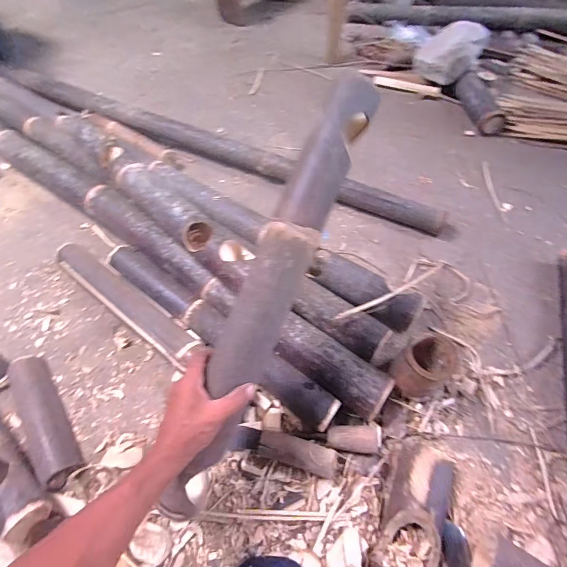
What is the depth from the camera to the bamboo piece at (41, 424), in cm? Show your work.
Opposite edges: (16, 359), (62, 487)
True size parallel to the image plane ~ 24.8 cm
Size in pixels = sqrt((62 - 16)**2 + (487 - 359)**2) = 136 px
Focal length ~ 350 px
Distance = focal length * true size / size in pixels = 350 * 24.8 / 136 = 63.8 cm
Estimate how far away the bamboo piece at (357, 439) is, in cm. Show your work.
Opposite edges: (326, 439), (381, 439)
True size parallel to the image plane ~ 9.4 cm
Size in pixels = 381 - 326 = 55 px
Distance = focal length * true size / size in pixels = 350 * 9.4 / 55 = 59.8 cm
